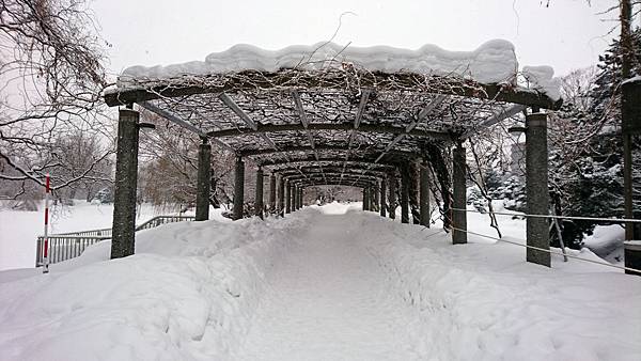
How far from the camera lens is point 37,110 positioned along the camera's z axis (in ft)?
20.8

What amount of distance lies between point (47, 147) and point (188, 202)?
11.5m

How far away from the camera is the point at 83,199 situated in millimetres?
9695

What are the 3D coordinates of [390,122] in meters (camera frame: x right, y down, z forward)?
(1.36, -1.13, 6.95)

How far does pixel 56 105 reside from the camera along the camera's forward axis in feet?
17.6

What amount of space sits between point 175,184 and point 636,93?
689 inches

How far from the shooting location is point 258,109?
6125 mm

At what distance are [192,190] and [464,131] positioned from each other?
1462cm

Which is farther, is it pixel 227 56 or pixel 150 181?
pixel 150 181

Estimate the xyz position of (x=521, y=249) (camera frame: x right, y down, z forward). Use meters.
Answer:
(3.26, 1.12, 5.81)

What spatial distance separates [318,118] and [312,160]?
18.7ft

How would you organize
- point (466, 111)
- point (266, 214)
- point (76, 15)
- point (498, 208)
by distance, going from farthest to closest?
point (498, 208) → point (266, 214) → point (466, 111) → point (76, 15)

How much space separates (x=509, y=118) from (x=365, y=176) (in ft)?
39.3

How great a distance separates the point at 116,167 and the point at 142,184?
42.7ft

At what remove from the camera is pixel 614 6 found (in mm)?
4168

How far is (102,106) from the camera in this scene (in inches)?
259

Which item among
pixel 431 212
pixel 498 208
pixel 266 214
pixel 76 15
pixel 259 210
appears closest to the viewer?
pixel 76 15

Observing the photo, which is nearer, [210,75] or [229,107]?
[210,75]

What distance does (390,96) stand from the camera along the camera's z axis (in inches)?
218

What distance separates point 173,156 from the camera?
54.0ft

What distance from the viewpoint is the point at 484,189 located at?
27.5 ft

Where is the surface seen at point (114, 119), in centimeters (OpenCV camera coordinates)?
(-443, -132, 773)
